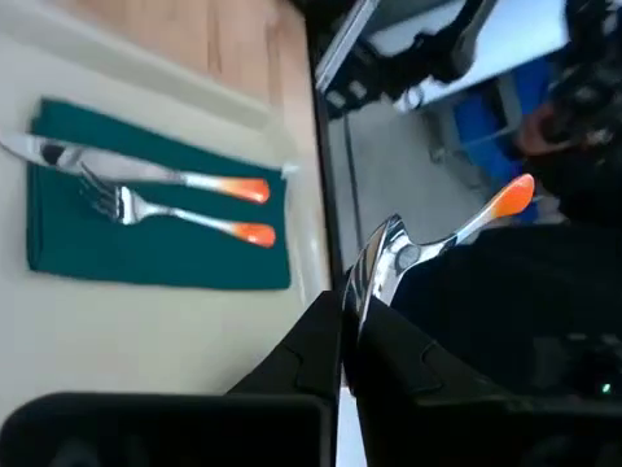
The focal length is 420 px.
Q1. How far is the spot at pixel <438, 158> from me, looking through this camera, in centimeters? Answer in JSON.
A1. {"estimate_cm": 328}

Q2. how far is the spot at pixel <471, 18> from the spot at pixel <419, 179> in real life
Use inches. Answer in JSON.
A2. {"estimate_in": 89}

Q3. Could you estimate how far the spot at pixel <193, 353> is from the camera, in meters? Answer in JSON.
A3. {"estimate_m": 0.31}

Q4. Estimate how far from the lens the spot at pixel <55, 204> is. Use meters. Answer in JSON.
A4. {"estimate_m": 0.24}

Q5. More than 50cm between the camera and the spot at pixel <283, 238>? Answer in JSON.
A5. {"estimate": false}

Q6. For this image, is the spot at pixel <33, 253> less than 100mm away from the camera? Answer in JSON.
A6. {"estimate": false}

